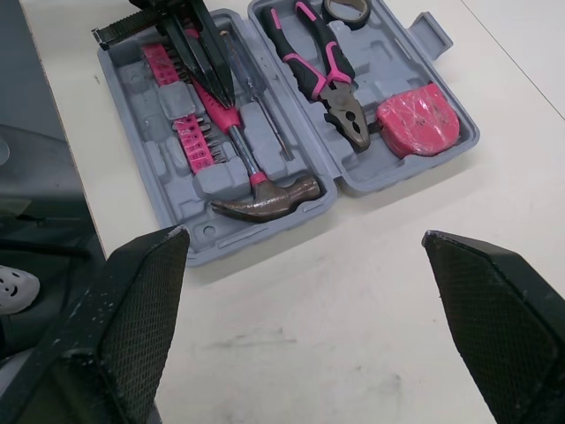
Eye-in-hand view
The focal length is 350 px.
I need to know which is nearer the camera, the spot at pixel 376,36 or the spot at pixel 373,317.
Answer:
The spot at pixel 373,317.
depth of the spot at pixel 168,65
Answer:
27.6 cm.
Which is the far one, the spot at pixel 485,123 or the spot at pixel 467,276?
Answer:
The spot at pixel 485,123, I'd say.
